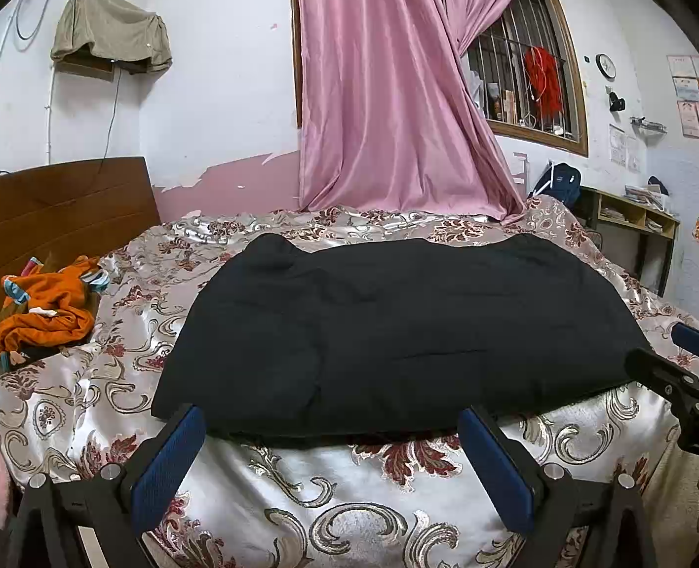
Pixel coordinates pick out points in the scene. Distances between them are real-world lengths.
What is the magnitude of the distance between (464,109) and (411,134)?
0.308 m

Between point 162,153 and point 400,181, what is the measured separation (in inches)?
54.21

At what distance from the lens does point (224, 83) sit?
1338 millimetres

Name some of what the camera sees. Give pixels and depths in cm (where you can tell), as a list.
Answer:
- bed (337, 530): 18.5 cm
- wooden headboard (41, 213)
- pink curtain (386, 100): 130.3 cm
- black garment (396, 332)

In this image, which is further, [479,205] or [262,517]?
[479,205]

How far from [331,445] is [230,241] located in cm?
100.3

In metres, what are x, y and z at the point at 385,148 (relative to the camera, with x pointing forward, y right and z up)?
(1.382, 0.182, 0.662)

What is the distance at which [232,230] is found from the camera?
1.174 metres

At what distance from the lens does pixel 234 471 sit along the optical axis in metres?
0.210

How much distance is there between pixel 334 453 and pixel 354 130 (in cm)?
142.6

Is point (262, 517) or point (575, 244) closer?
point (262, 517)

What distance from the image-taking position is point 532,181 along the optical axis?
147.1 cm

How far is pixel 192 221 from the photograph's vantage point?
1.321 m

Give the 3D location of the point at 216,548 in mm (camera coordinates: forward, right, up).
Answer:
(142, -94, -189)

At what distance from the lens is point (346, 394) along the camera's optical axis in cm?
20.7

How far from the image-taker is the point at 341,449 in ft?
0.817

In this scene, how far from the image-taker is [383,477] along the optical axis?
0.222 m
